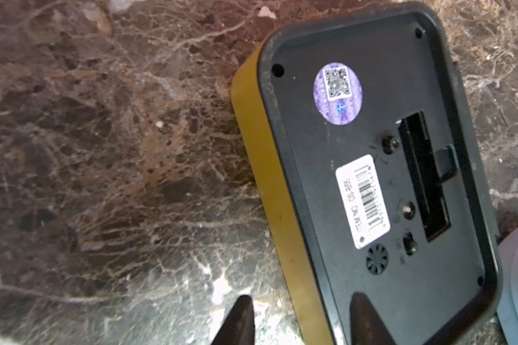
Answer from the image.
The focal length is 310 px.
The axial distance from the jaws to the round purple sticker at <336, 86> is 56 mm.
The axial distance from the jaws to the white barcode label at <358, 175> is 43 mm.
The arm's lateral step to align the jaws with the round purple sticker at <336, 86> is 15 mm right.
